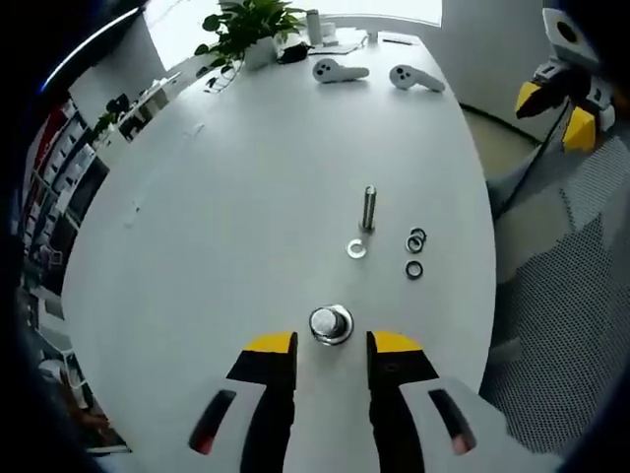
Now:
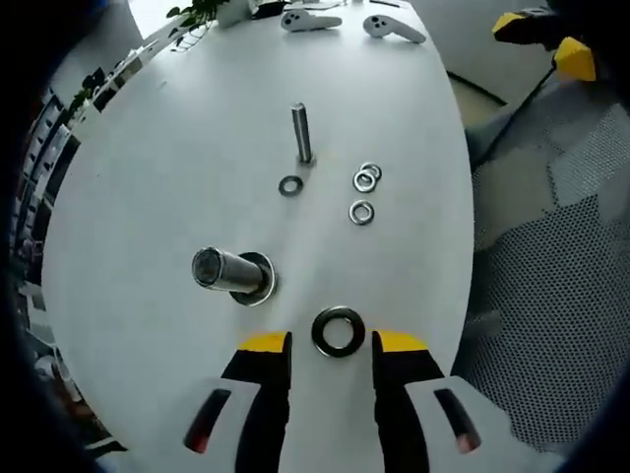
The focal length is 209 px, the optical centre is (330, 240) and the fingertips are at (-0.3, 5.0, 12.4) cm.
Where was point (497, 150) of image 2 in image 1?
[516, 199]
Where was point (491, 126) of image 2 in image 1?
[510, 180]
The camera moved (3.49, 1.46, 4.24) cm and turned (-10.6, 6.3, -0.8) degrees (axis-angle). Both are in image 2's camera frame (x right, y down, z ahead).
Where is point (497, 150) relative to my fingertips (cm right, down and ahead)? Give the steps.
Same point in image 1: (516, 199)
Lens distortion: too large to triangulate
Depth ≈ 15.7 cm
Right of the camera ≈ 18.2 cm
Down from the camera ≈ -9.8 cm
From the fingertips = (right, down, depth) − fingertips = (18.2, -9.8, 15.7) − (-0.3, 5.0, 12.4) = (18.5, -14.8, 3.3) cm
Between the fingers? no
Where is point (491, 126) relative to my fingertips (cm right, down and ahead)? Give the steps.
Same point in image 1: (510, 180)
Lens distortion: too large to triangulate
Depth ≈ 15.4 cm
Right of the camera ≈ 17.9 cm
Down from the camera ≈ -12.6 cm
From the fingertips = (right, down, depth) − fingertips = (17.9, -12.6, 15.4) − (-0.3, 5.0, 12.4) = (18.2, -17.6, 3.0) cm
Between the fingers? no
